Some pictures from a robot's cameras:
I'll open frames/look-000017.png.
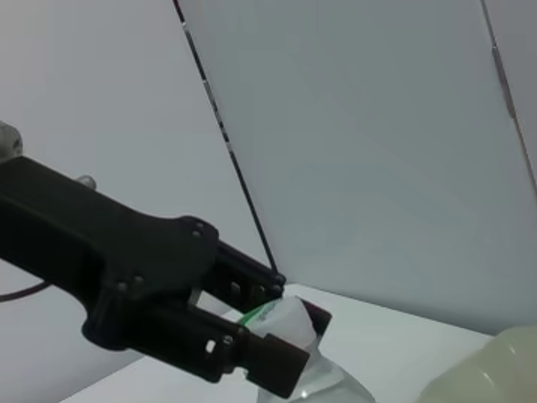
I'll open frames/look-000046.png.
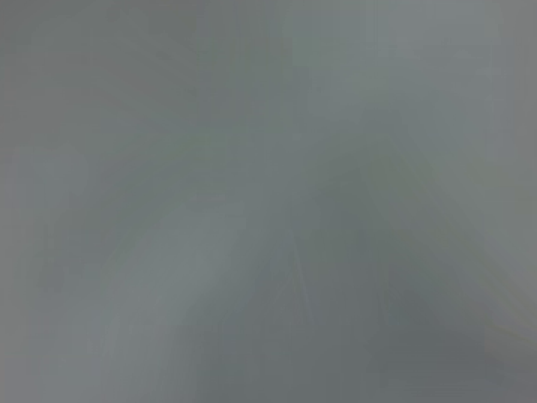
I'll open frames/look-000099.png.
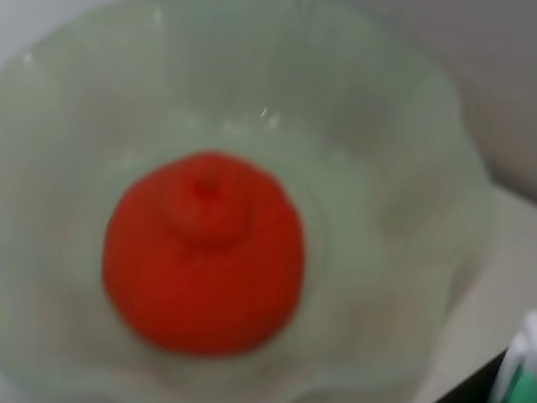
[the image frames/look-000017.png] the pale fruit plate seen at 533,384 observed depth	525 mm
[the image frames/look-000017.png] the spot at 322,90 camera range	756 mm
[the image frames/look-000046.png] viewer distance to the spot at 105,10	193 mm
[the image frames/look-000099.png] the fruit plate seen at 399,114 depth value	399 mm
